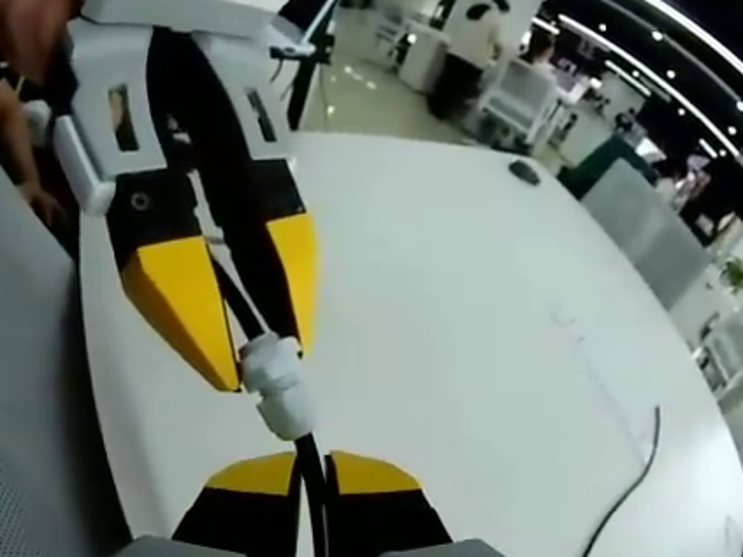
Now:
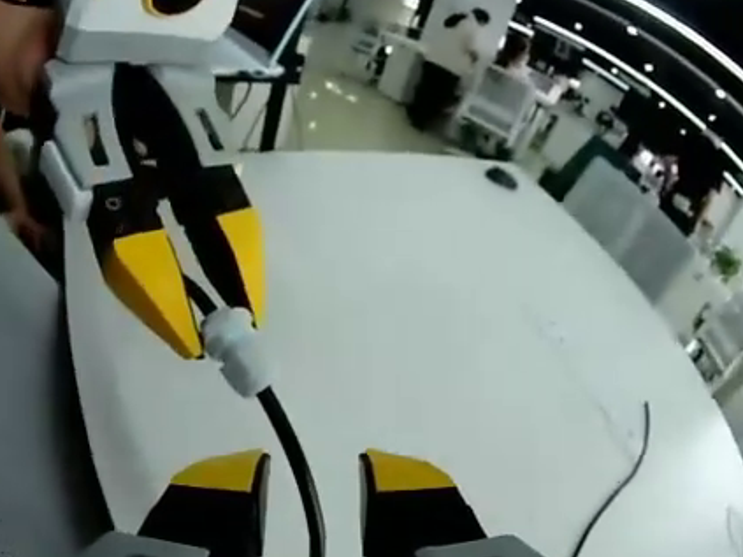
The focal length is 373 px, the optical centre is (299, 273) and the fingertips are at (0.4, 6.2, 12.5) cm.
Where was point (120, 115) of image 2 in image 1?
[155, 89]
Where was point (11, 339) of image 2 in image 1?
[21, 315]
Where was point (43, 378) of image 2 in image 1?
[54, 357]
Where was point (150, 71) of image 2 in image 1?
[195, 40]
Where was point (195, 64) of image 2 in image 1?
[251, 36]
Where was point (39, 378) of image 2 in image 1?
[50, 357]
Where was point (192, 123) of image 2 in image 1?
[241, 107]
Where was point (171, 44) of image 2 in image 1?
[224, 10]
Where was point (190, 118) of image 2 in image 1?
[239, 100]
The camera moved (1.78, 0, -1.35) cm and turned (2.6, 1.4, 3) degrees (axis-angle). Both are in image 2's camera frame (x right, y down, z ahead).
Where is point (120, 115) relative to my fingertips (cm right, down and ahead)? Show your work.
In image 1: (155, 89)
Lens distortion: too large to triangulate
Estimated depth ≈ 14.8 cm
Right of the camera ≈ -8.4 cm
Down from the camera ≈ -7.4 cm
Offset = (right, down, depth) - fingertips = (-8.4, -7.4, 14.8) - (0.4, 6.2, 12.5) = (-8.8, -13.6, 2.3) cm
If I closed now, would that point be between the fingertips? no
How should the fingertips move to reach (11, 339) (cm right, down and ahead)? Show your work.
In image 1: (21, 315)
Lens distortion: too large to triangulate
Estimated depth ≈ 23.6 cm
Right of the camera ≈ -23.8 cm
Down from the camera ≈ 5.5 cm
Offset = (right, down, depth) - fingertips = (-23.8, 5.5, 23.6) - (0.4, 6.2, 12.5) = (-24.2, -0.7, 11.1) cm
If I closed now, would that point be between the fingertips? no
